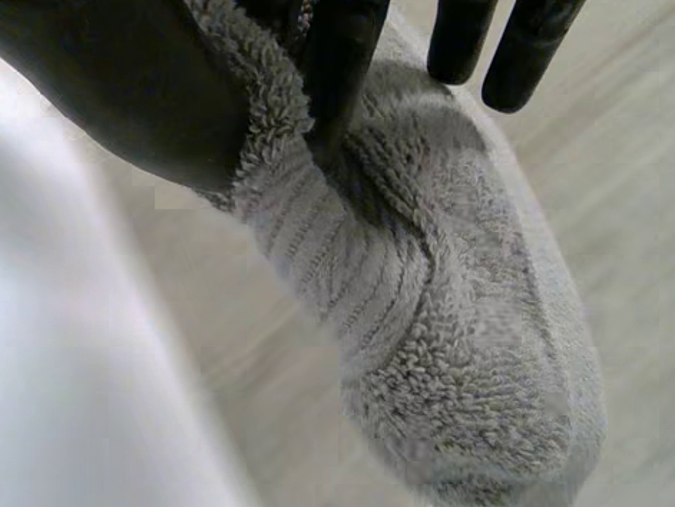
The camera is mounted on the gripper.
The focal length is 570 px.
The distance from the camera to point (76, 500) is 0.420 m.
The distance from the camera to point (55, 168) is 0.769 m.
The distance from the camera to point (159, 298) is 0.751 m.
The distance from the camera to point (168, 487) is 0.538 m.
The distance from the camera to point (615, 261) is 0.584 m.
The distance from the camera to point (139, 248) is 0.786 m.
